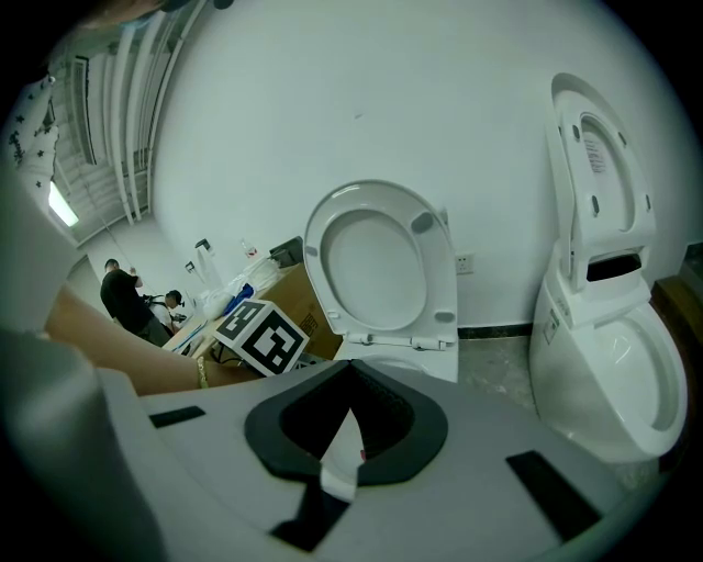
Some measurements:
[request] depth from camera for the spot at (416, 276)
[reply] 32.4 centimeters
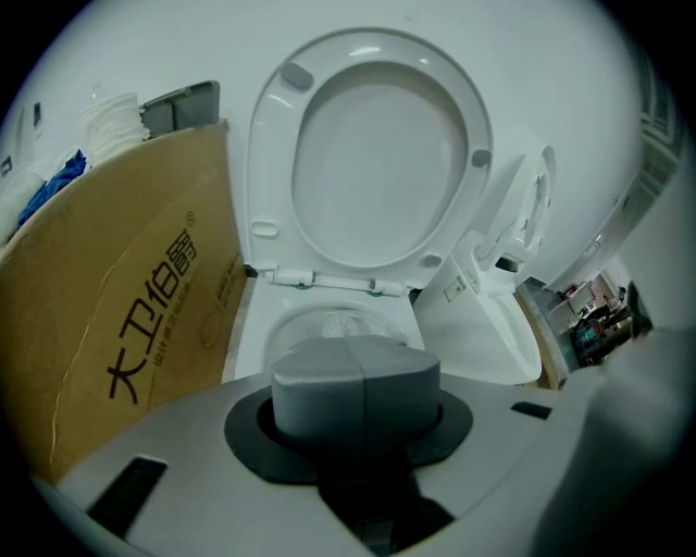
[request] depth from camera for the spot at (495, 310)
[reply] 47.9 centimeters
